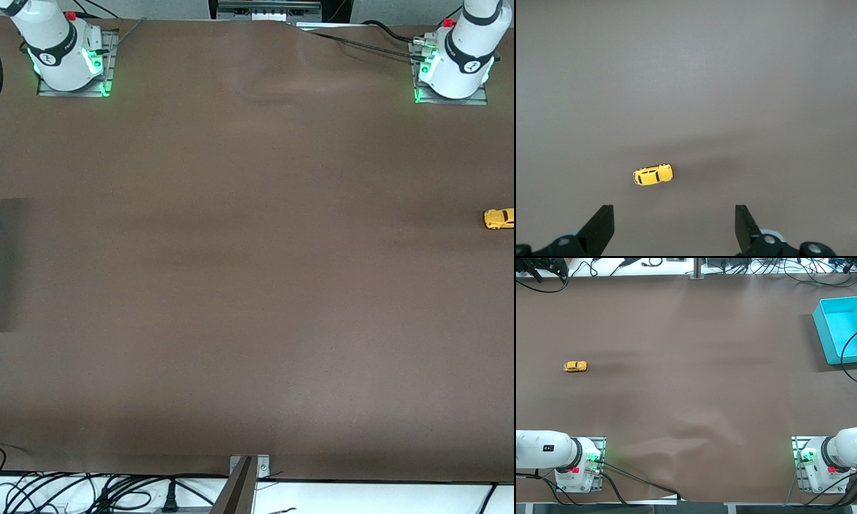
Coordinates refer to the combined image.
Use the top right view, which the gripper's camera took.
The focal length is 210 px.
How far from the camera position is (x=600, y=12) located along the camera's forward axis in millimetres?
517

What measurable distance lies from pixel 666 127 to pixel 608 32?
0.28 metres

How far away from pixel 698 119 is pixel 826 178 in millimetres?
413

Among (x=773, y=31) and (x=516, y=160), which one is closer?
(x=773, y=31)

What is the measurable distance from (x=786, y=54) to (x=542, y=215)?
834mm

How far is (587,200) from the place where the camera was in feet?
2.00

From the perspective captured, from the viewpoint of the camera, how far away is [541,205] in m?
0.61

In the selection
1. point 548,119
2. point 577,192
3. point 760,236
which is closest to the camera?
point 760,236

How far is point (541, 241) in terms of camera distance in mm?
632

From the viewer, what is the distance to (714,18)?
1.700 feet

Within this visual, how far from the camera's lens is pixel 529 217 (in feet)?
2.03

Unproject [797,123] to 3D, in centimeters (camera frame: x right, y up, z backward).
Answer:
(30.2, 1.7, -56.6)

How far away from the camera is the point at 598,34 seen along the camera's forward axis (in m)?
0.53

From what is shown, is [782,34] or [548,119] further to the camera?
[548,119]

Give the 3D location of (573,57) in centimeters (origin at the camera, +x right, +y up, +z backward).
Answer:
(-30.1, 19.1, -53.6)

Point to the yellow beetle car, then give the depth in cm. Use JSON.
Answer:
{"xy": [652, 174], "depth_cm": 56.1}

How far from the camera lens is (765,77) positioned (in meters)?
0.54

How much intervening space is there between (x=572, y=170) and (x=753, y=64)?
1.926 ft
